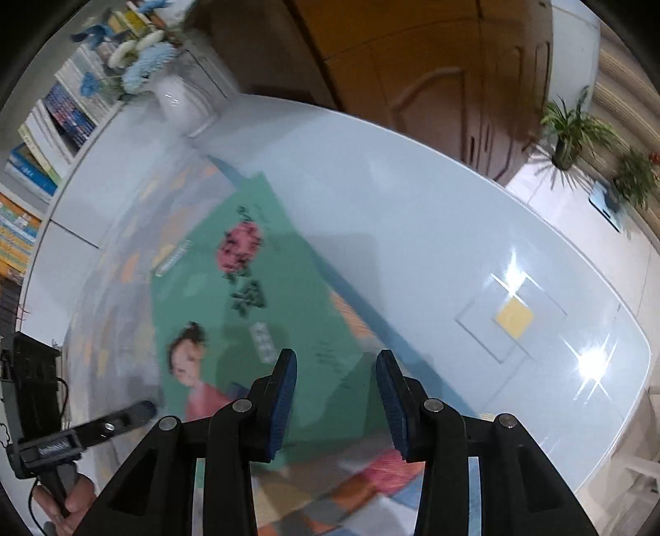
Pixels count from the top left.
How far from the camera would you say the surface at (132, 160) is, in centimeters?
Estimated at 43.1 cm.

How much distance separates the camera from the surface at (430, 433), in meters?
Depth: 0.068 m.

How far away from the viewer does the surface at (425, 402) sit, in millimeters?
The depth is 77 mm.

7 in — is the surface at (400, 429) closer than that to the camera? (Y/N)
Y

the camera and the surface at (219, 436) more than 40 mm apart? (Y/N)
Y

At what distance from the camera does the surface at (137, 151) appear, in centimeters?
Approximately 42.7 cm.

